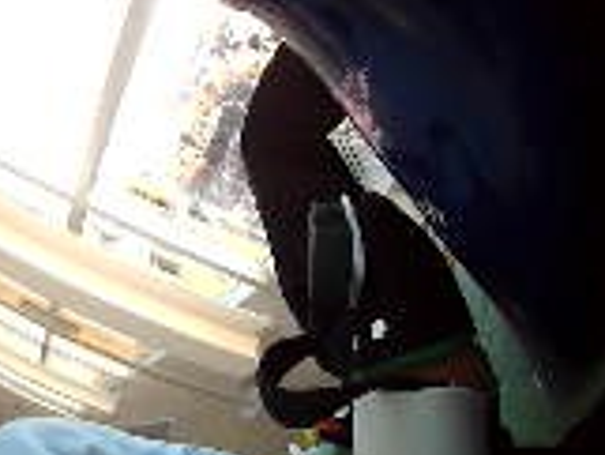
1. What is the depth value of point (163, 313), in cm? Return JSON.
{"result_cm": 129}
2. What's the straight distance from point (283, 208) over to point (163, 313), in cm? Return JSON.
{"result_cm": 111}
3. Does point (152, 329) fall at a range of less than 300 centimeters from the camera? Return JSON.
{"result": true}
